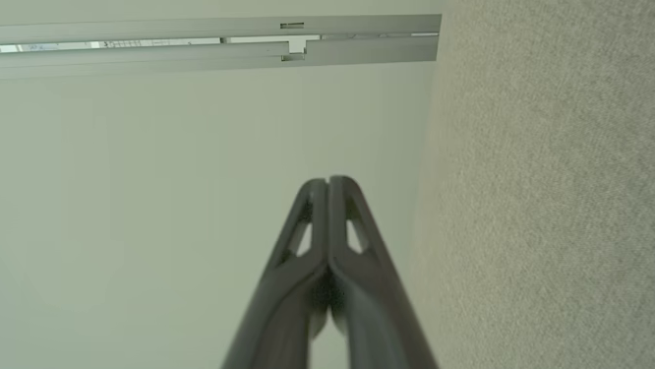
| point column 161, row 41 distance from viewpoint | 69 centimeters |
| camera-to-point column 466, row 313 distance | 35 centimeters |
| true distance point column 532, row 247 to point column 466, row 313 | 11 centimeters |
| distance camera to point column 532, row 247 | 25 centimeters |
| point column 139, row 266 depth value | 94 centimeters |
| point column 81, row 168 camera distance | 80 centimeters |
